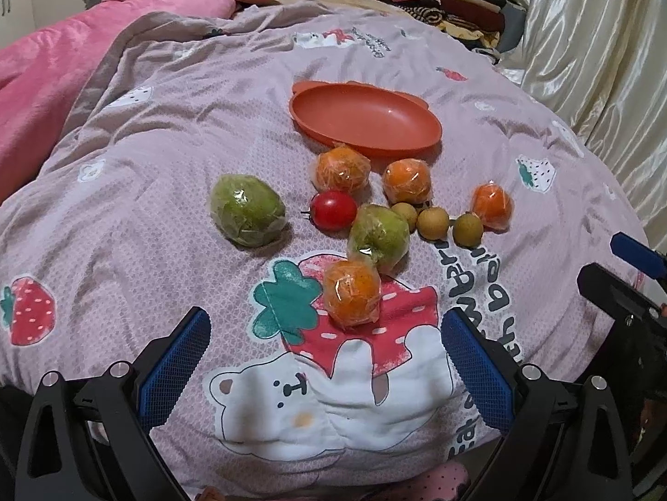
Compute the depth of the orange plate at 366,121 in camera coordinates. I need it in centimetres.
28.9cm
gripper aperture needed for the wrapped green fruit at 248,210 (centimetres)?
5.4cm
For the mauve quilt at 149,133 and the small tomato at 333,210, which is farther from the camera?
The mauve quilt
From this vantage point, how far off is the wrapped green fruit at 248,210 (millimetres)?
168mm
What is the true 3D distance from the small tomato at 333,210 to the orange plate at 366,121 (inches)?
5.7in
